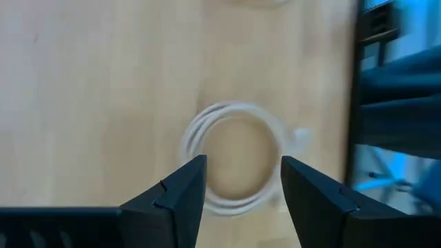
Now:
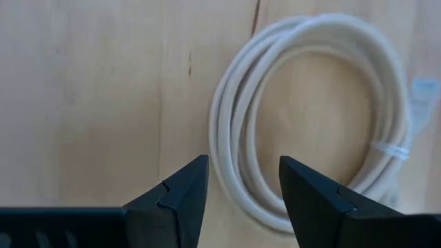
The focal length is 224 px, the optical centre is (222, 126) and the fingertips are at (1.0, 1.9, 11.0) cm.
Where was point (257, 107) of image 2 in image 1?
[202, 146]
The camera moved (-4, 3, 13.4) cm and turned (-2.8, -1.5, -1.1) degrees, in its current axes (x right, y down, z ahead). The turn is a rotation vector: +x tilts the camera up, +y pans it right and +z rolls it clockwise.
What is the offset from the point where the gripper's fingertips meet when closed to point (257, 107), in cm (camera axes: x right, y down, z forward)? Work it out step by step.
Match in image 1: (202, 146)
Lens distortion: small
Corrected for the turn = (202, 146) rotated by (2.8, 1.5, 1.1) degrees = (208, 135)
Parallax in x = 208 − 257 = -49 px
Pixels from centre = 208 − 222 = -14 px
Depth = (focal length × move right − pixels from centre × move ahead) ÷ parallax = (224 × (-4) − (-14) × 13.4) ÷ (-49) = (-896 − (-187.6)) ÷ (-49) = -708.4 ÷ (-49) = 14.5 cm
Right of the camera = (x − centre x) × depth ÷ focal length = (257 − 222) × 14.5 ÷ 224 = 2.3 cm
Down from the camera = (y − centre y) × depth ÷ focal length = (107 − 126) × 14.5 ÷ 224 = -1.2 cm
Offset = (right, down, depth) − fingertips = (2.3, -1.2, 14.5) − (1.0, 1.9, 11.0) = (1.3, -3.1, 3.5) cm
Between the fingers? no
